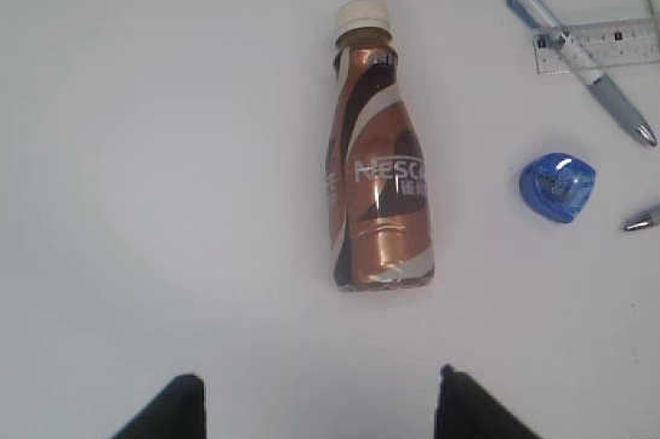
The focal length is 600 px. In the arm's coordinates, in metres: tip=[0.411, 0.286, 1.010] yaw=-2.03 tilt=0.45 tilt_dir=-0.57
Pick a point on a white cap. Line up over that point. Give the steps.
White cap: pixel (367, 12)
Going straight down, the gripper lands at: (294, 341)
Offset right in the picture ≈ 0.038 m
Offset up in the picture ≈ 0.189 m
Picture right, in the arm's axes = (cos(yaw), sin(yaw)) = (cos(-2.03), sin(-2.03)) = (-0.443, -0.896)
Picture up, in the arm's axes = (-sin(yaw), cos(yaw)) = (0.896, -0.443)
Move = offset right × picture right + offset up × picture up = 0.038 × (-0.443, -0.896) + 0.189 × (0.896, -0.443) = (0.153, -0.118) m
Goal = tip + move = (0.411, 0.286) + (0.153, -0.118) = (0.564, 0.168) m
Distance to move = √(0.153² + (-0.118)²) = 0.193 m
Lined up already (within 0.02 m)? 0.193 ≥ 0.02, so no
